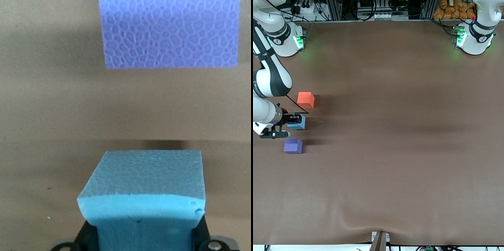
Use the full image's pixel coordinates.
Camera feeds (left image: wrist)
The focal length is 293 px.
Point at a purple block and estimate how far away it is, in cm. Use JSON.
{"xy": [169, 4], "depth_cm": 12.2}
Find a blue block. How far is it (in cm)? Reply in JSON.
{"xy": [143, 185], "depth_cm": 14.3}
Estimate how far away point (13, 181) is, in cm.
23.1
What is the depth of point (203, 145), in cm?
20.3
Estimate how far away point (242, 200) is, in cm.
21.4
